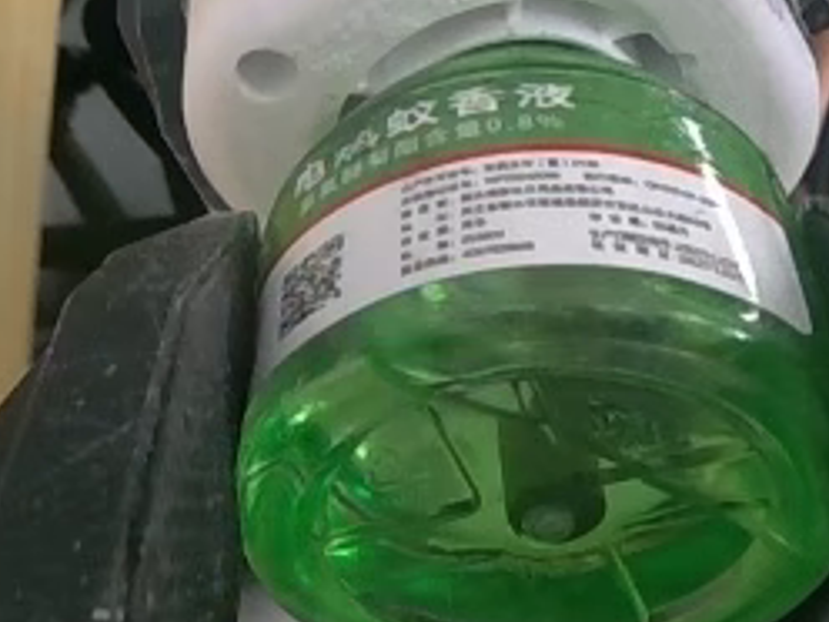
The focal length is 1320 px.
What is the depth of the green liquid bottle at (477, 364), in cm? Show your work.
True span ≈ 3.6 cm
Opposite edges: (259, 364), (827, 364)
Span in pixels = 827 − 259 = 568 px
Depth = focal length × true span / span in pixels = 1320 × 3.6 / 568 = 8.4 cm
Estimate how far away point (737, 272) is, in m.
0.083
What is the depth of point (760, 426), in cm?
8.2
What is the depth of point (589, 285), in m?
0.078
